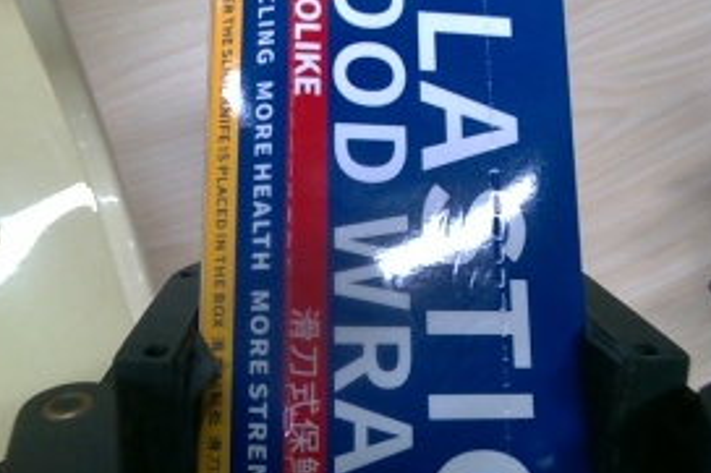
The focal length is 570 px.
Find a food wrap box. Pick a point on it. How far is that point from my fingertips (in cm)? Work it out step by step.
Where the fingertips would meet: at (365, 301), depth ≈ 11.4 cm
Food wrap box: at (390, 461), depth ≈ 7.7 cm
Forward = object depth - fingertip depth = 7.7 - 11.4 = -3.7 cm
Right of the fingertips ≈ 0.0 cm
Down from the fingertips ≈ 1.9 cm
Straight-line distance = √(forward² + right² + down²) = √((-3.7)² + 0.0² + 1.9²) = 4.2 cm
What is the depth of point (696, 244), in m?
0.428
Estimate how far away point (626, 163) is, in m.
0.413
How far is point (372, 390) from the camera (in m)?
0.078
